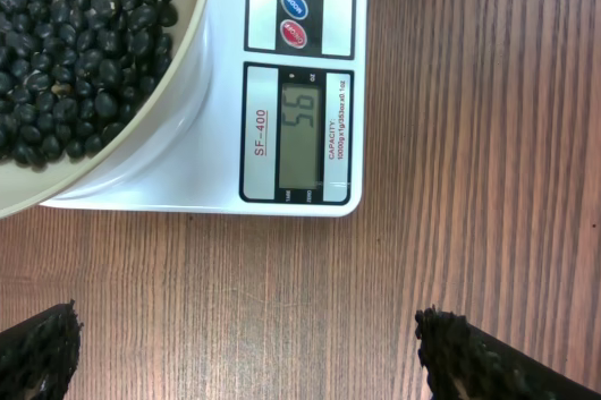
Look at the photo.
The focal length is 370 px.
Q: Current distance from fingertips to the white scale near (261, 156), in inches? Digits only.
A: 3.9
